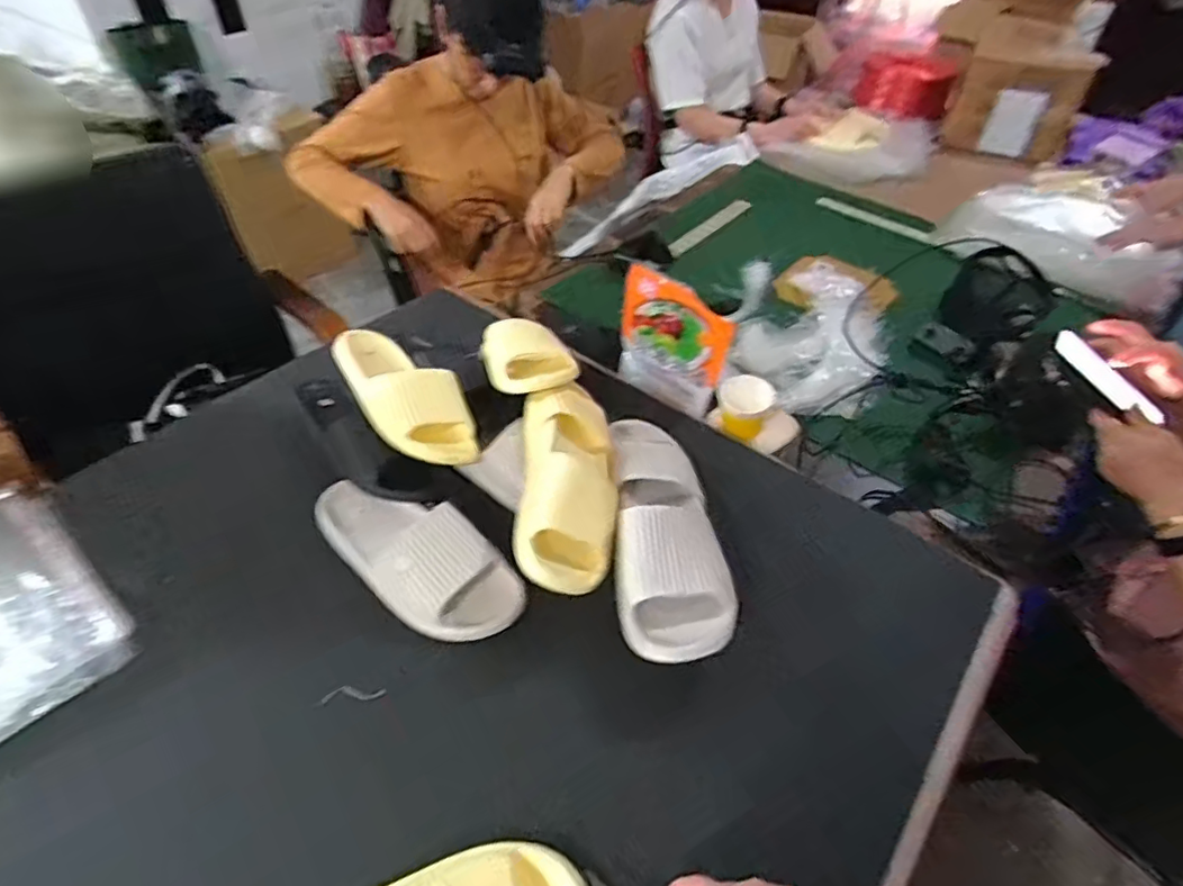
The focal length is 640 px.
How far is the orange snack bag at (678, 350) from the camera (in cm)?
94.0
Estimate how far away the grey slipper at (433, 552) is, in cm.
69.9
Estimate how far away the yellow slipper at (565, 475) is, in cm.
71.1
